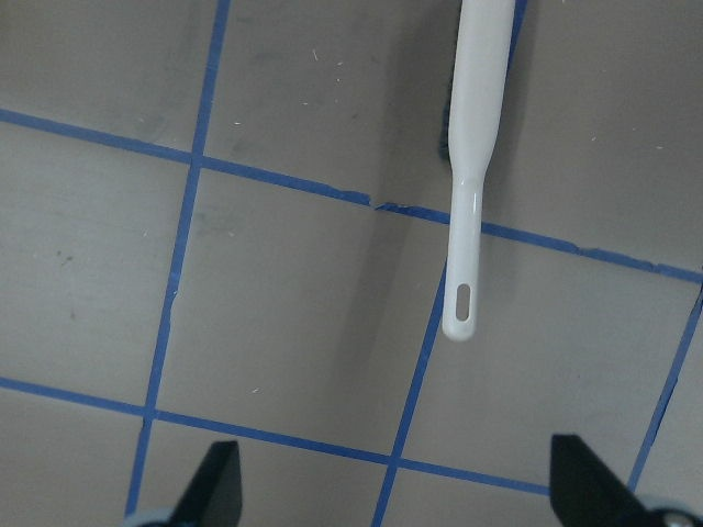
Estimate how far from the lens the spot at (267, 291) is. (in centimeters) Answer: 45.8 cm
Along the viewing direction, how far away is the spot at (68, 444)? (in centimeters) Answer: 48.4 cm
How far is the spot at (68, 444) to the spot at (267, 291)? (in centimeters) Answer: 24.5 cm
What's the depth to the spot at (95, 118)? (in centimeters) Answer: 42.5 cm
